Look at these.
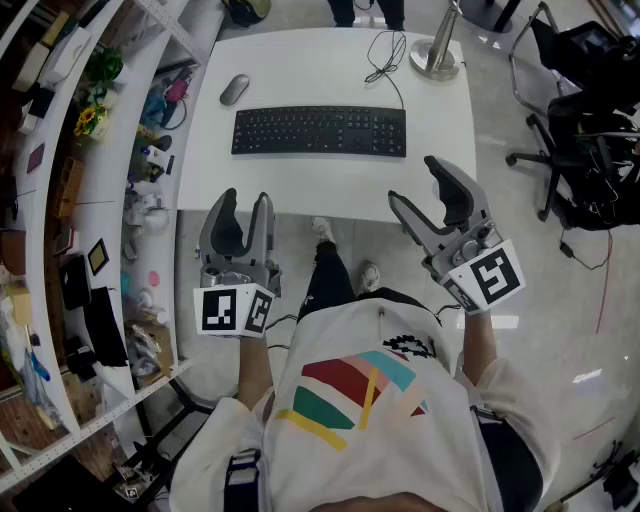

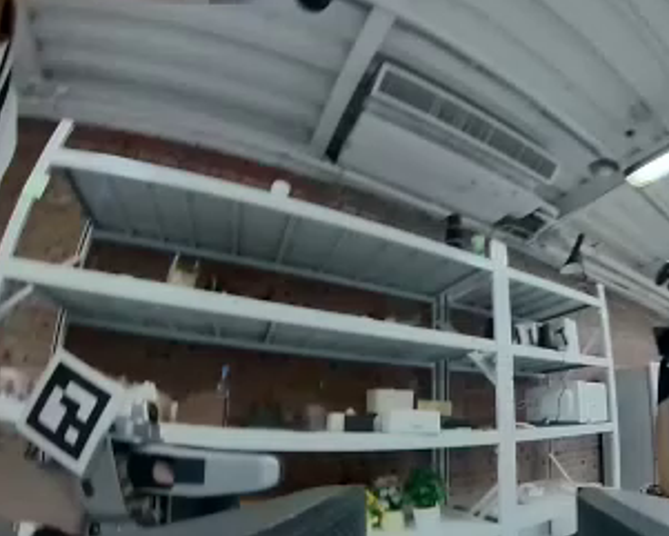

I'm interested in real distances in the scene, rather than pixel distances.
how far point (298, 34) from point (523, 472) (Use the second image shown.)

~303 cm

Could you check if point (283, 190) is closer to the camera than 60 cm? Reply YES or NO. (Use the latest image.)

NO

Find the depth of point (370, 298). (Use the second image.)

~198 cm

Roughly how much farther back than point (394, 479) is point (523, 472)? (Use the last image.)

~42 cm

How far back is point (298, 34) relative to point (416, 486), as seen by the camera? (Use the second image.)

~55 cm

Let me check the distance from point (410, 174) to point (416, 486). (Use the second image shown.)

~176 cm

